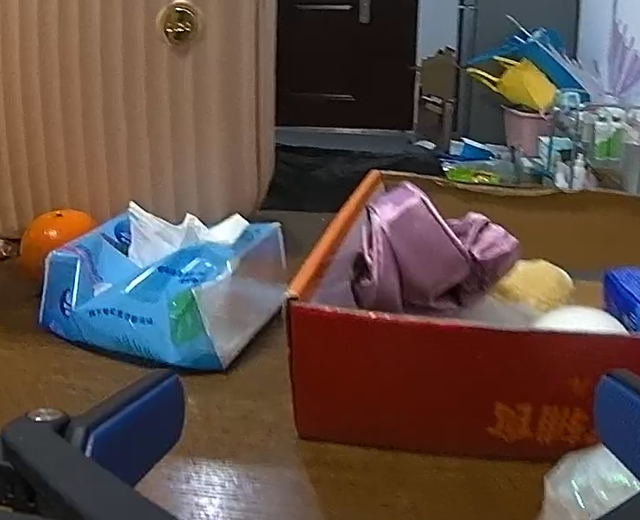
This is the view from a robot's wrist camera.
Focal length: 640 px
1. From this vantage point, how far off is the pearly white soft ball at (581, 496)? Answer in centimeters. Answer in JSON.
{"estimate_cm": 17.8}
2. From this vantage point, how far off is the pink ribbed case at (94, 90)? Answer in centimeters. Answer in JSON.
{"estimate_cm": 44.4}
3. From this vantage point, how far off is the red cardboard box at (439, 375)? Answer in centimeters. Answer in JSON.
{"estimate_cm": 25.9}
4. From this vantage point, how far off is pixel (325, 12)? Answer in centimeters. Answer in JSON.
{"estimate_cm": 449.4}
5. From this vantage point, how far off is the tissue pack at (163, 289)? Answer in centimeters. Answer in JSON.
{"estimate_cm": 35.2}
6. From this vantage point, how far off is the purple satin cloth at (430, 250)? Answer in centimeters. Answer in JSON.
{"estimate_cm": 26.6}
